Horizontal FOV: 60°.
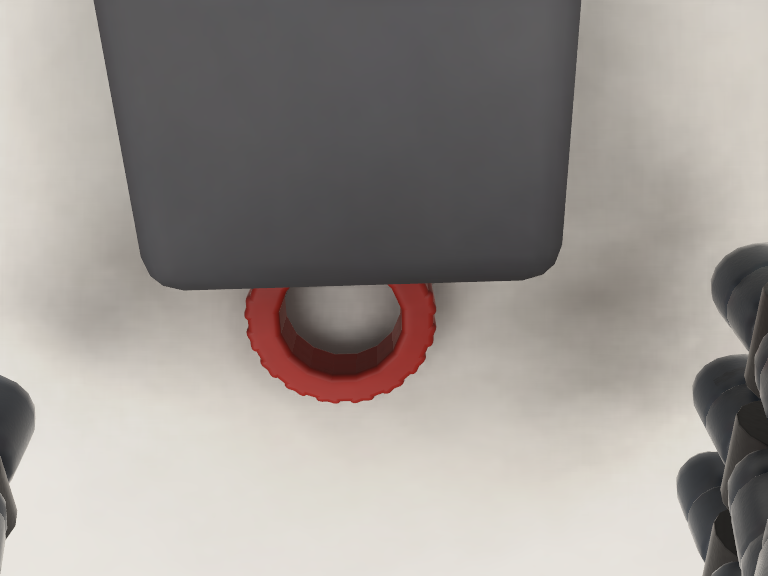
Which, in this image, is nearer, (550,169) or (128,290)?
(550,169)

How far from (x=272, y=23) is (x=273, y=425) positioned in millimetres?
116

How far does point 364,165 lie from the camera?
0.09 metres

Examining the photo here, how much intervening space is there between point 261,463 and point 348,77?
0.12 meters

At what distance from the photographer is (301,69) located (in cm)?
8.1

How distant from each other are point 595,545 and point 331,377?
0.10 metres

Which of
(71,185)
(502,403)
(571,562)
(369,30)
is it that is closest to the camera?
(369,30)

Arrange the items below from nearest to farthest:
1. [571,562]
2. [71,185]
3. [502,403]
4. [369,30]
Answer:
[369,30] < [71,185] < [502,403] < [571,562]

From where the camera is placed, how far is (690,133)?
0.471 ft

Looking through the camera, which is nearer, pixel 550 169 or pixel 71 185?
pixel 550 169

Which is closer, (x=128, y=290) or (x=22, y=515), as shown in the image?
(x=128, y=290)

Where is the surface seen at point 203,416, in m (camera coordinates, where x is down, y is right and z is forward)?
(0.033, -0.046, 0.171)

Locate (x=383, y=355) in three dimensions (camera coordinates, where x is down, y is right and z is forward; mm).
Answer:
(15, 0, 154)

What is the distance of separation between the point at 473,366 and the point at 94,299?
0.09 metres

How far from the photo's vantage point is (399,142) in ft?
0.28

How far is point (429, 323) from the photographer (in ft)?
0.48

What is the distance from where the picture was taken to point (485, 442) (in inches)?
6.87

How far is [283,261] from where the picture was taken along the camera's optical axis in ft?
0.30

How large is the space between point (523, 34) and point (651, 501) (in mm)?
147

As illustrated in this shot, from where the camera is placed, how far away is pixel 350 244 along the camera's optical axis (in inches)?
3.52

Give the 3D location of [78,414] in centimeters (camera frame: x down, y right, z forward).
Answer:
(3.2, -7.8, 17.1)

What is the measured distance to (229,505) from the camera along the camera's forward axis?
18.2 cm

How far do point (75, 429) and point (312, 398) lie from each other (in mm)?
62
